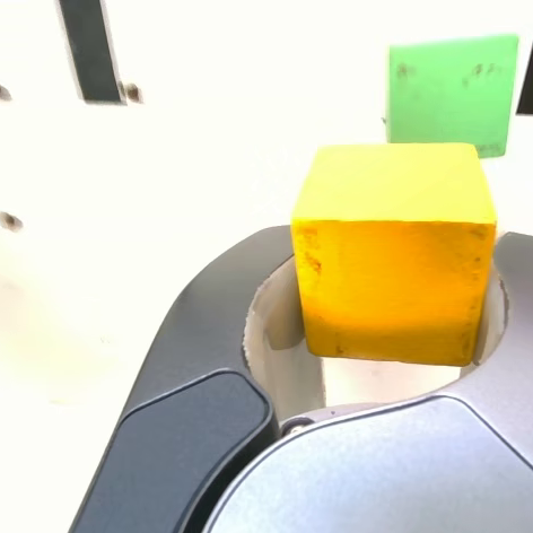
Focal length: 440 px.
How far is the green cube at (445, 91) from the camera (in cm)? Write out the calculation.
Actual size ≈ 4.1 cm
Edges: (386, 87), (512, 97)
Size in pixels = sqrt((512 - 386)^2 + (97 - 87)^2) = 126 px
Distance from the camera = focal length * actual size / size in pixels = 440 * 4.1 / 126 = 14.3 cm
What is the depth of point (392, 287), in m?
0.089
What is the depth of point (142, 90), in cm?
19.2
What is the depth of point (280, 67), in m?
0.182
